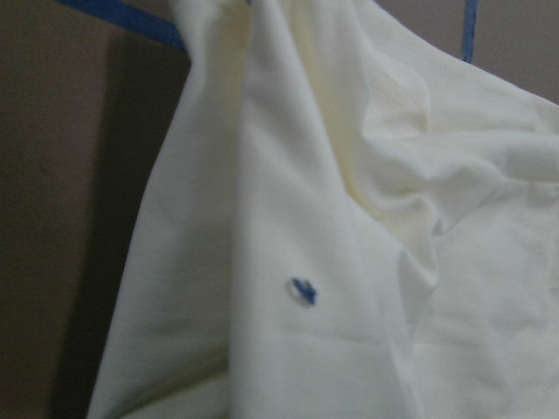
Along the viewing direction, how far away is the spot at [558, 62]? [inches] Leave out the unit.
11

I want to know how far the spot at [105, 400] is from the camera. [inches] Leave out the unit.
6

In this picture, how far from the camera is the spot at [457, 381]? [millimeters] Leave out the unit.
220

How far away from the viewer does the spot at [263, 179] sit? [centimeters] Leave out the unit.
14

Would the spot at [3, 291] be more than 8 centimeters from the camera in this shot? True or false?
True.

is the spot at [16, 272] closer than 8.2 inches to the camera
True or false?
True.

